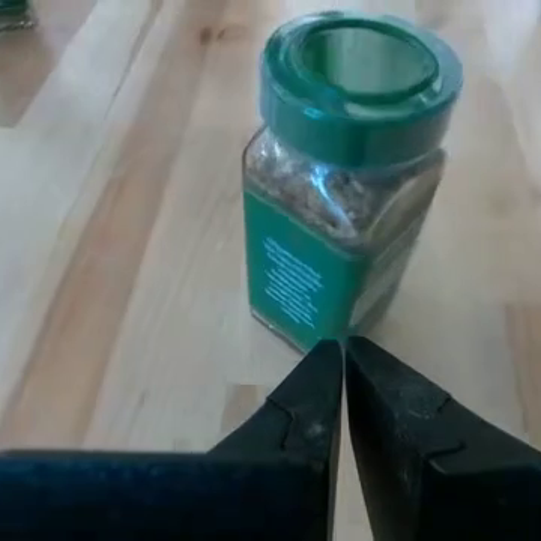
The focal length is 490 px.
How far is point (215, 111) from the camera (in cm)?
26.4
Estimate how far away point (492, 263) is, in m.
0.212
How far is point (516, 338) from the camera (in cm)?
19.1
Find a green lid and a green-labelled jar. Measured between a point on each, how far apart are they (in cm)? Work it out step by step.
Green lid: pixel (359, 72), depth ≈ 11.6 cm
Green-labelled jar: pixel (343, 160), depth ≈ 10.5 cm
Gap across the image ≈ 2.4 cm
Depth gap = 11.6 − 10.5 = 1.1 cm
Distance = √(gap across the image² + depth gap²) = √(2.4² + 1.1²) = 2.6 cm
